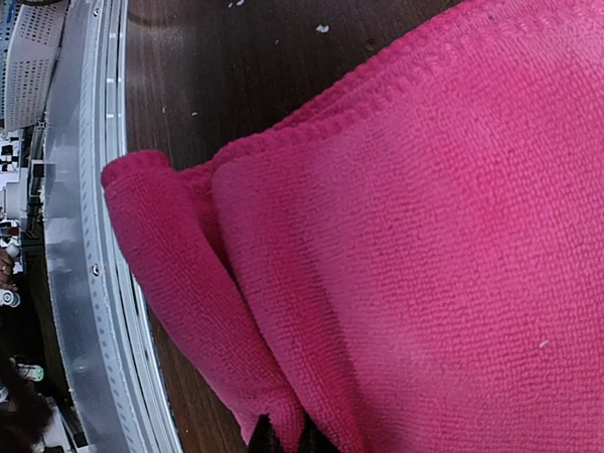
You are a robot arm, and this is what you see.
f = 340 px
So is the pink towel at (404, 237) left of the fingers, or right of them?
Right.
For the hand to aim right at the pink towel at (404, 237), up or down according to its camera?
Up.
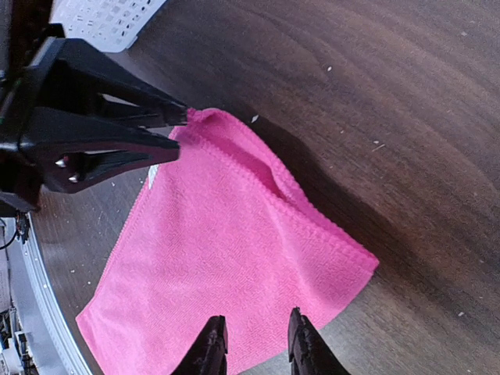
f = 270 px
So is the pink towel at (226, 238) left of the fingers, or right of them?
Left.
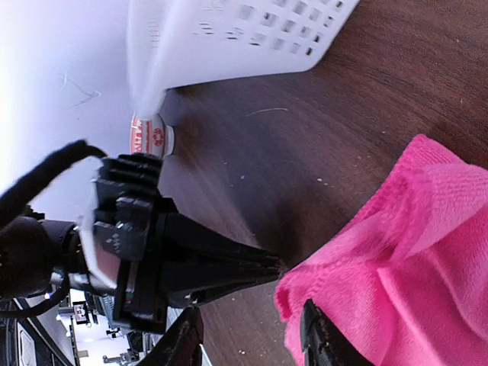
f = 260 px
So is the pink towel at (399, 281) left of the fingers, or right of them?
Right.
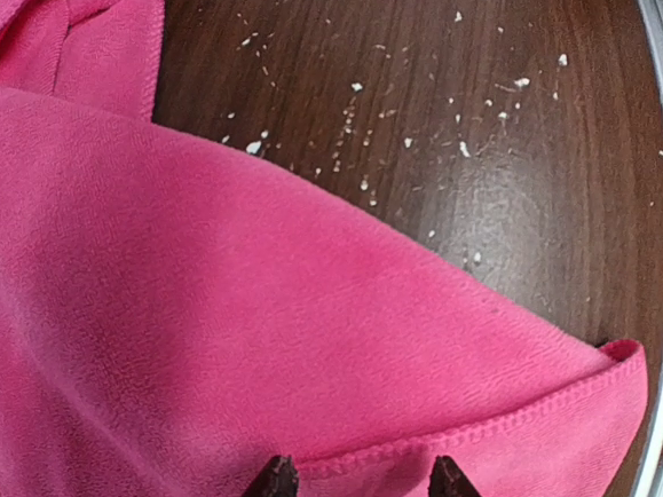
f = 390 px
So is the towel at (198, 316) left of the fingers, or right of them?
Left.
